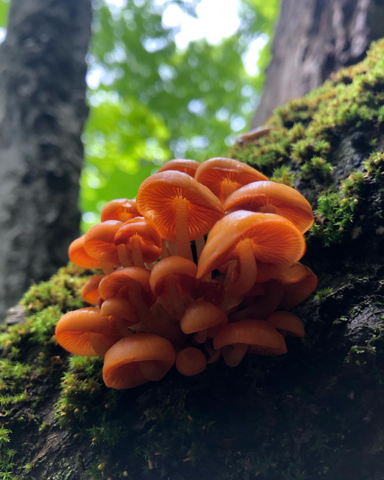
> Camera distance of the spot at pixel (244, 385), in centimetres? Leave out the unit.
10.3
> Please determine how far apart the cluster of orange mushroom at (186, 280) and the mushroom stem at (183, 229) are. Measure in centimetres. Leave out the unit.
1.5
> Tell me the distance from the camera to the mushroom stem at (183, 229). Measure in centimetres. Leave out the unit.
11.3
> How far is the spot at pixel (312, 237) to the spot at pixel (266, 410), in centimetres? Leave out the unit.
4.7
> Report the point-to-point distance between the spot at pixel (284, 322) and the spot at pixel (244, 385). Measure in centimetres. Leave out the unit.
1.8
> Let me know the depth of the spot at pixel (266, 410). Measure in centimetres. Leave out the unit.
9.9
